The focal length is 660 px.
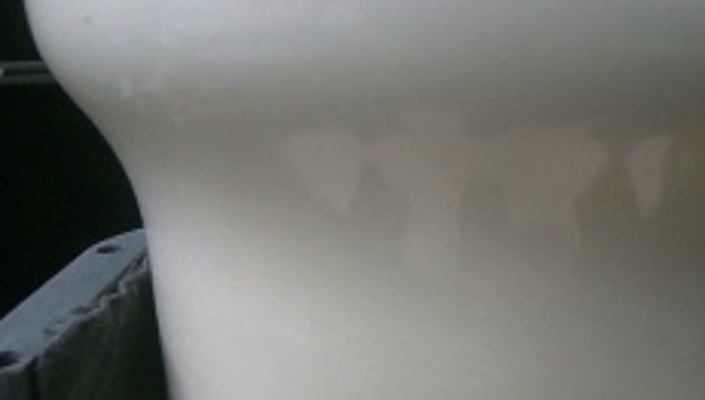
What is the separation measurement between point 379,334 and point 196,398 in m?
0.026

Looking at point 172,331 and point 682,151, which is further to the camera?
point 172,331

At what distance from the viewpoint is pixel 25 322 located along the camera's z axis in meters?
0.072

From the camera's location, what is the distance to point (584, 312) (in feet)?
0.177

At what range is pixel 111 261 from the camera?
0.281ft

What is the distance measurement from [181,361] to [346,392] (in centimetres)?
2.2

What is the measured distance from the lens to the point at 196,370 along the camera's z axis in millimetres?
70

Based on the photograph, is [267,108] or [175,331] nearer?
[267,108]

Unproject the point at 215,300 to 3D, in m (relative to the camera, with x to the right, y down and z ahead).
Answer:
(-0.013, 0.010, 0.065)

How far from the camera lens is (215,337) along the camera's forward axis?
0.066 metres

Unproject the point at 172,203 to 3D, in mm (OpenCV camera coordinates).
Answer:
(-17, 0, 64)

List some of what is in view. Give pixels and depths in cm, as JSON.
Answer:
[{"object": "tumbler", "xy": [489, 193], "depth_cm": 5.1}]

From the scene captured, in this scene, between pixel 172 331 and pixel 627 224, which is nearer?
pixel 627 224

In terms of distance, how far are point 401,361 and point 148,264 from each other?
0.134 feet

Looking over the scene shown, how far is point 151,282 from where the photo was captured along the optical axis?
8.3cm

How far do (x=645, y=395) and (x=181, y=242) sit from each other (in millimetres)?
46

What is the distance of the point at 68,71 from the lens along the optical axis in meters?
0.063

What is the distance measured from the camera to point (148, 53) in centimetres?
5.4
